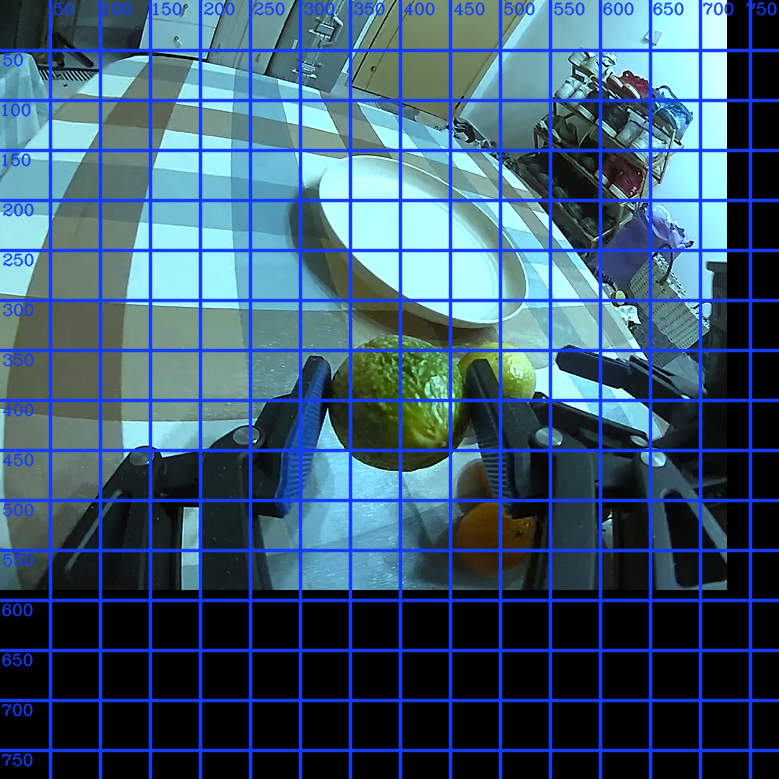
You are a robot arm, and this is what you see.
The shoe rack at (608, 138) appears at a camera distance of 126.9 centimeters.
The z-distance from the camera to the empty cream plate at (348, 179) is 30.8 centimeters.
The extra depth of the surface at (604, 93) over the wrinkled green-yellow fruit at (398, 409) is 113.0 centimeters.
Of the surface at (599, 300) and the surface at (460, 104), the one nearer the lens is the surface at (599, 300).
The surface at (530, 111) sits 194.5 centimeters from the camera.
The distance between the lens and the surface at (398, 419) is 9.9 centimeters.
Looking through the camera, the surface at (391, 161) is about 34.2 centimeters away.
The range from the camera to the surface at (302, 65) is 142.7 centimeters.
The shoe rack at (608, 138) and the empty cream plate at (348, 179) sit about 159.8 centimeters from each other.
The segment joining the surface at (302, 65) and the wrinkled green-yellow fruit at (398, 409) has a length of 174.2 centimeters.
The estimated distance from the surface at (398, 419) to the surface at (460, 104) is 276.7 centimeters.
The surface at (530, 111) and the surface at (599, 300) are 206.5 centimeters apart.
